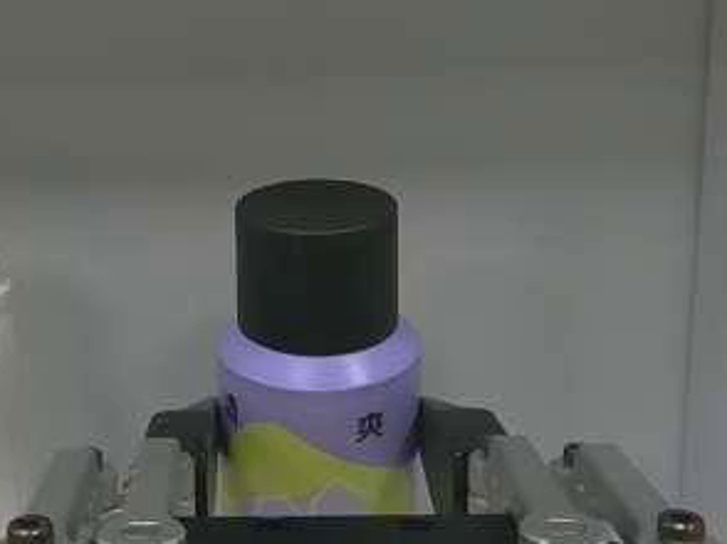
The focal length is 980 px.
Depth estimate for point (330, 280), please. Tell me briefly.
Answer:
Depth: 20.6 cm.
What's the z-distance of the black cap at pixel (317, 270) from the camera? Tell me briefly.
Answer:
About 20.5 cm.
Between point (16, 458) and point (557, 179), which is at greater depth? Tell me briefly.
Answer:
Point (557, 179).
